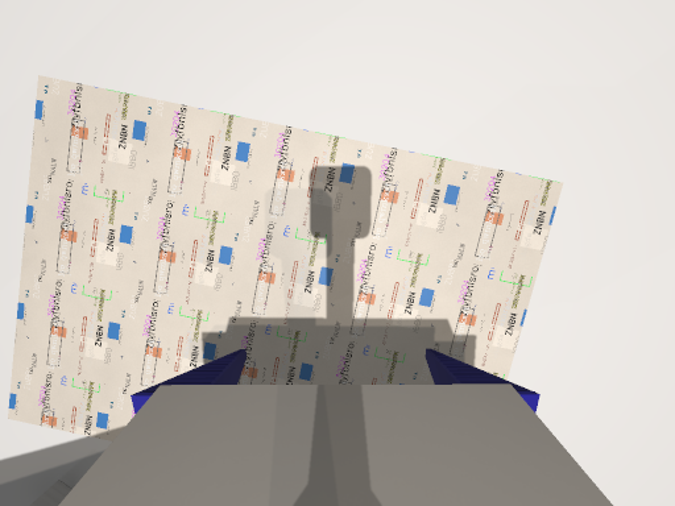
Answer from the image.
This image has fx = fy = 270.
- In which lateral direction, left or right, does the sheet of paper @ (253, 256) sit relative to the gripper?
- left
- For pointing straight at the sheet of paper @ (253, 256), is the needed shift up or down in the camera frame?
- up
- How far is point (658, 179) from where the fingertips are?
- 199 millimeters
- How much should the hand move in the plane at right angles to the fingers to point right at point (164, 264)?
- left: 101 millimeters and up: 45 millimeters
